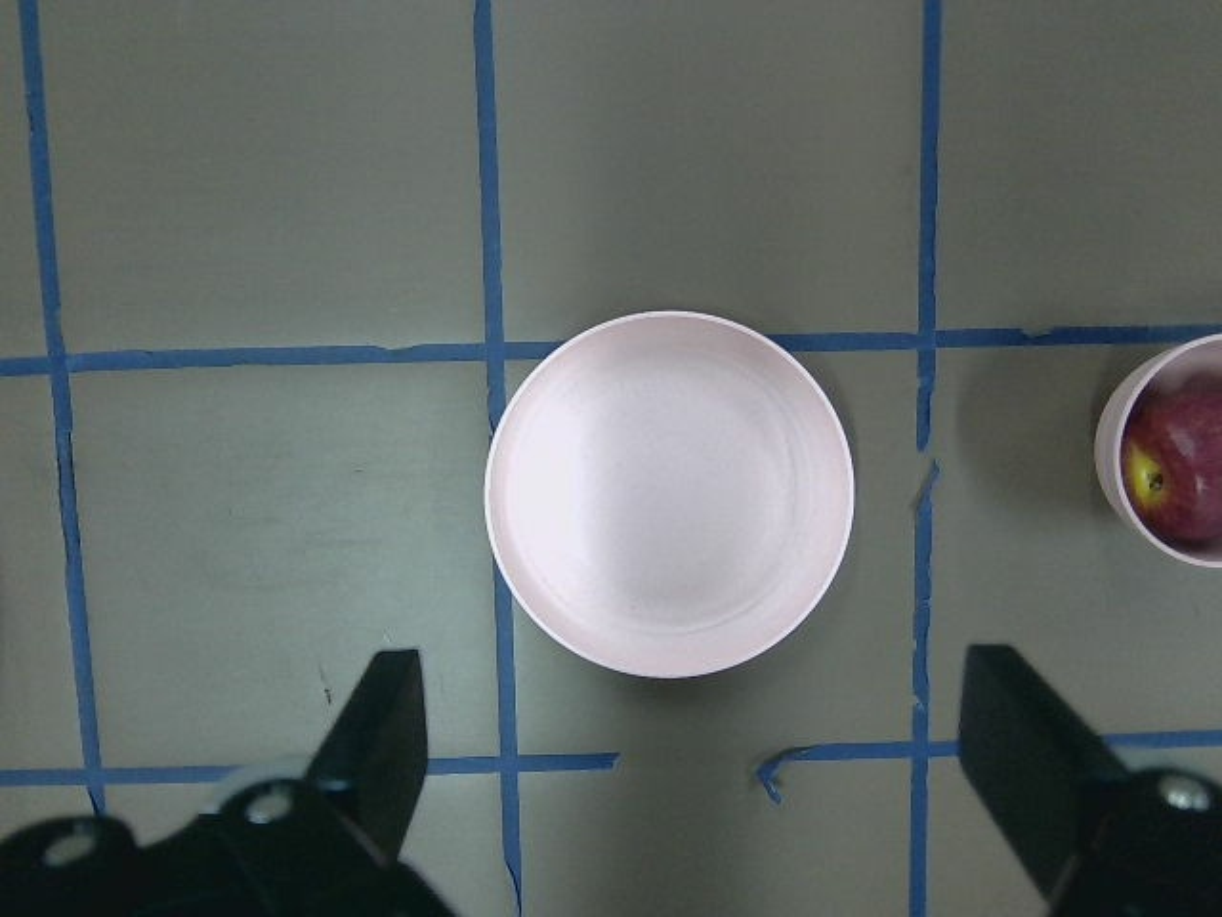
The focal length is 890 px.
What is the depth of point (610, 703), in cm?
51.6
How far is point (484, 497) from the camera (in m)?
0.50
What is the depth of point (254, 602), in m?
0.51
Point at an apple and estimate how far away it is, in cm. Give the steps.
Position in the image: (1173, 430)
Edge pixels: (1171, 392), (1171, 541)
Apparent size = 541 − 392 = 149 px
Real size ≈ 7.7 cm
Distance from the camera = focal length × real size / apparent size = 890 × 7.7 / 149 = 46.0 cm
